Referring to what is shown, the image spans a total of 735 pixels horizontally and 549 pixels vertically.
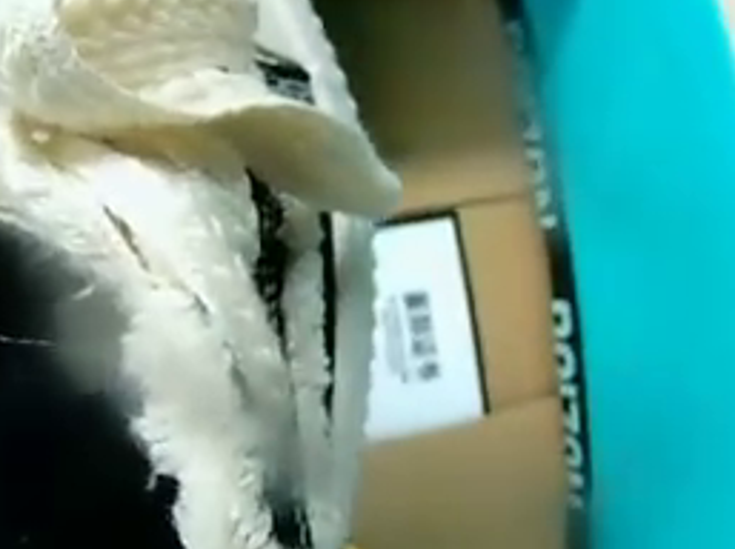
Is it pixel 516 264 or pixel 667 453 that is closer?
pixel 667 453

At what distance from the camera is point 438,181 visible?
0.32 metres

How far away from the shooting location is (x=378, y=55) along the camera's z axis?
1.028 feet

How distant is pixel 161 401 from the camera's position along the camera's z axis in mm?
63

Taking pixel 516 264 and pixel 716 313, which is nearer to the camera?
pixel 716 313

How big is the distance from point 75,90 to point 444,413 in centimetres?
27.6

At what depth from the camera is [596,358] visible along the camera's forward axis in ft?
0.94

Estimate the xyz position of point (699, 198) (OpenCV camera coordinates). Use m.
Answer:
(0.128, -0.032, 0.208)

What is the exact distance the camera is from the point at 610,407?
0.28 m

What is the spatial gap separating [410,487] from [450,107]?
205 millimetres

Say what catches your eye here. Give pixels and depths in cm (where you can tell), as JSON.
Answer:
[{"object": "shoe", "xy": [95, 378]}, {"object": "shoebox", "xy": [670, 293], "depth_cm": 23.1}]

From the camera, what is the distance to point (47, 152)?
7.1cm

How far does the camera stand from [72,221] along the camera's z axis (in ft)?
0.22

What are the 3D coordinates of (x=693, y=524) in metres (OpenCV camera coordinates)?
(0.146, 0.105, 0.223)

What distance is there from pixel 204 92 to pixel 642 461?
260mm

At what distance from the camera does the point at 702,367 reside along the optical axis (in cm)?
21.7

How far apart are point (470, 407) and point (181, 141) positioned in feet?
0.88

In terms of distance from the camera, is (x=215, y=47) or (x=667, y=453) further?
(x=667, y=453)
